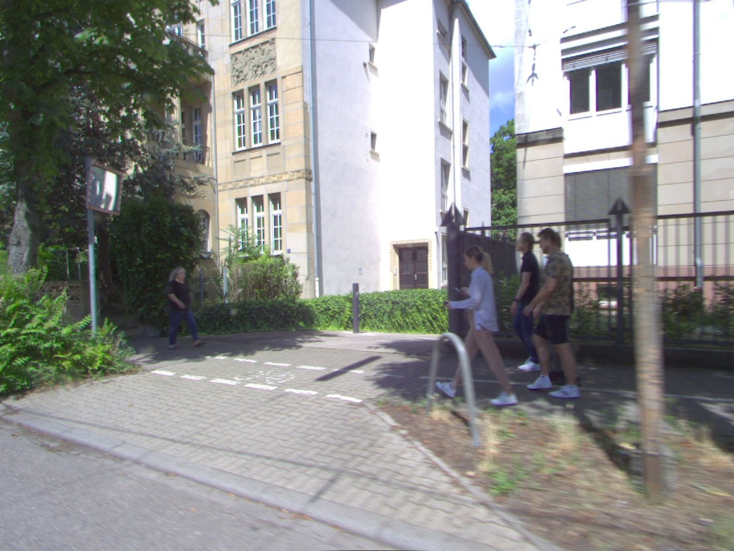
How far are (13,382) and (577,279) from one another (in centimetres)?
742

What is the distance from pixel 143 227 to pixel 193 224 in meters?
1.10

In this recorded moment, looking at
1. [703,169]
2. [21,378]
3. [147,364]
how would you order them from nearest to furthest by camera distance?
[21,378] → [147,364] → [703,169]

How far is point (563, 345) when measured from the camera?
481 centimetres

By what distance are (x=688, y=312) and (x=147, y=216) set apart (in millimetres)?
10553

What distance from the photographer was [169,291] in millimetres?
9161

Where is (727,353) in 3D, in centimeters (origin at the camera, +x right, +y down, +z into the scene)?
(469, 97, 578)

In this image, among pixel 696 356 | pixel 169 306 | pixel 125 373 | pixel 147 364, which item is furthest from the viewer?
pixel 169 306

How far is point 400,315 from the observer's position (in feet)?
48.3

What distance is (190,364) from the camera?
7.67m

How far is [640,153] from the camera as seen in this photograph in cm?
256

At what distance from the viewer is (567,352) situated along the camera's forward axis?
482 centimetres

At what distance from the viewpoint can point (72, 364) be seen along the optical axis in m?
6.91

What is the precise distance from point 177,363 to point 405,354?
3979 mm

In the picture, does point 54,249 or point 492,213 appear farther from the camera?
point 492,213

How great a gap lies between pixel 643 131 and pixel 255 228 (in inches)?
640

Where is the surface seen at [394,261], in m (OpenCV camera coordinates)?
(1.29, -0.61, 21.26)

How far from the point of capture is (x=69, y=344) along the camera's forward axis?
722 centimetres

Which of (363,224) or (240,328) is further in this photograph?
(363,224)

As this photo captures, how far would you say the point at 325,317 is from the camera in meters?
13.2

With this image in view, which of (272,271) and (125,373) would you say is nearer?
(125,373)

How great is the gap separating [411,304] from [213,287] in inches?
325

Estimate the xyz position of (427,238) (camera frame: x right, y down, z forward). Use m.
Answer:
(2.74, -1.60, 20.36)
